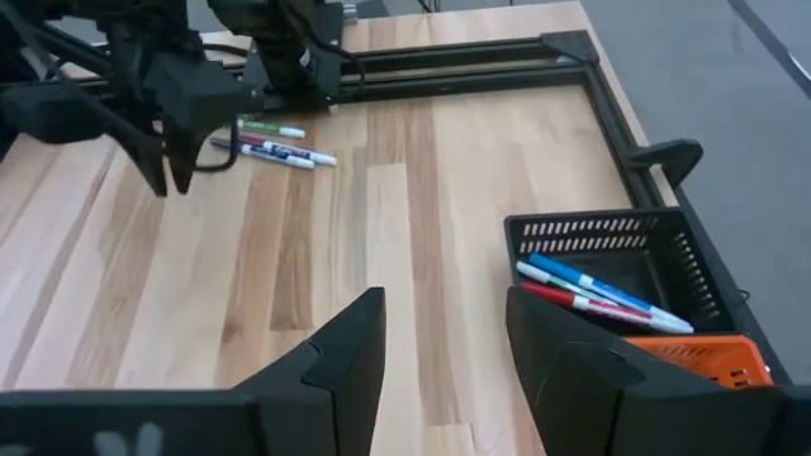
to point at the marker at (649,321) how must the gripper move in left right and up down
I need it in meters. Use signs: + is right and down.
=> 0.187, 0.131
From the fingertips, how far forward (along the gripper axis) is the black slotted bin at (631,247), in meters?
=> 0.255
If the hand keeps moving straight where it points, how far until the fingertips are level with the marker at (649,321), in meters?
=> 0.190
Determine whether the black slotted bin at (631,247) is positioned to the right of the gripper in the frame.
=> Yes.
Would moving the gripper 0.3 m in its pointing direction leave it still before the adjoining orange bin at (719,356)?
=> No.
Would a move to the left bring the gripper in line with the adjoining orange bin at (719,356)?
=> No.
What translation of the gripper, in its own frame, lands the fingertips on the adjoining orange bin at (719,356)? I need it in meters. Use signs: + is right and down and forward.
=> 0.217, 0.135, 0.150
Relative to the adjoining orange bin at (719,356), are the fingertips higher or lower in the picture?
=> Higher.
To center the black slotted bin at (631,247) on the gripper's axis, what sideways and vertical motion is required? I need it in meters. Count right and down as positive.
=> 0.198, 0.093
